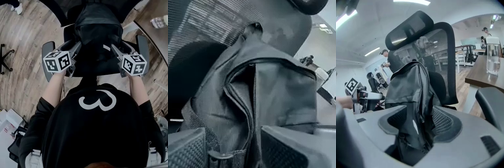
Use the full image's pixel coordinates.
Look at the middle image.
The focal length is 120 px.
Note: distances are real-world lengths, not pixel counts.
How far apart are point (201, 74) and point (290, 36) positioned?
33.9 centimetres

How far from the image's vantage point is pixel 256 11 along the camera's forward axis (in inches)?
11.22

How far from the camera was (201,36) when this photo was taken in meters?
0.234

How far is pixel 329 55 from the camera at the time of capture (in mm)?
4263

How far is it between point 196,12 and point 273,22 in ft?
0.772

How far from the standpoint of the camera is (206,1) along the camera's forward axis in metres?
0.198

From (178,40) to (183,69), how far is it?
7.1 centimetres

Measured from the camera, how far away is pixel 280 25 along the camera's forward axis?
14.19 inches

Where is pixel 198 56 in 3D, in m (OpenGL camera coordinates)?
(-0.123, 0.063, -0.251)

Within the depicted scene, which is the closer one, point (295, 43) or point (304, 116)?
point (304, 116)

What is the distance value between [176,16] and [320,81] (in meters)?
0.612

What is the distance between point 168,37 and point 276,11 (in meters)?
0.308

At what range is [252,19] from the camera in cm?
29.1

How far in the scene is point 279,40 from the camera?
389mm

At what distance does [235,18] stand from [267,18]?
10.8cm

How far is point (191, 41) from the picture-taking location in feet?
0.737

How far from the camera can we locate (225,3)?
226 mm

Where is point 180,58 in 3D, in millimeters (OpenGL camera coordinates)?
(-158, 55, -225)

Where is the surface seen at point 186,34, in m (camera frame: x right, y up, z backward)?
(-0.136, 0.103, -0.210)
